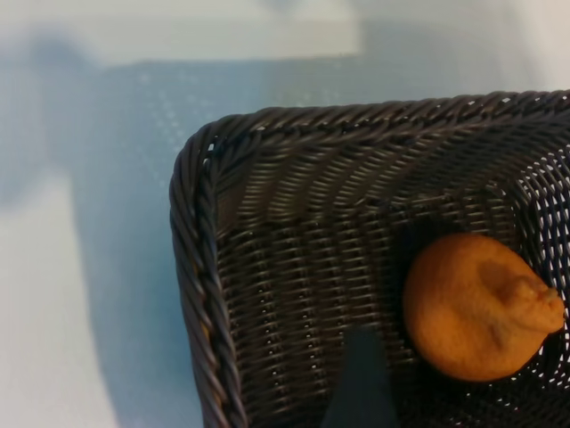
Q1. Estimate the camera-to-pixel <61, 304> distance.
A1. 19.8cm

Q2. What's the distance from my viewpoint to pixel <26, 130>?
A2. 19.9cm

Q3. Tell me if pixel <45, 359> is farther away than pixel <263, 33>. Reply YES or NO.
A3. NO

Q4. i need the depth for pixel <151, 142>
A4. 21.7cm

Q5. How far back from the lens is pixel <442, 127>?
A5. 18.8cm

